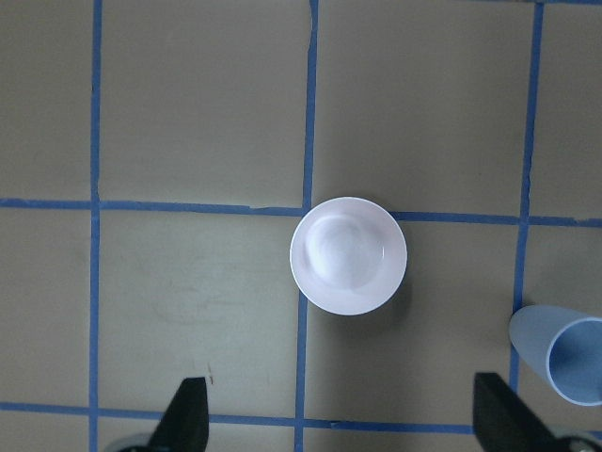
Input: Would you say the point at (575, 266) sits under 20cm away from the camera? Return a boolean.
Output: false
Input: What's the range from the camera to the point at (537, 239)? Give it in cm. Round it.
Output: 48cm
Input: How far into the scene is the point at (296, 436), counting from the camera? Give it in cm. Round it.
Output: 50cm
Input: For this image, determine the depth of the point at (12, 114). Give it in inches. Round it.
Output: 19in
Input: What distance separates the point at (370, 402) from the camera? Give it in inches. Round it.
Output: 20in
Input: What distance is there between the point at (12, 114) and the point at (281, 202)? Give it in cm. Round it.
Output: 32cm
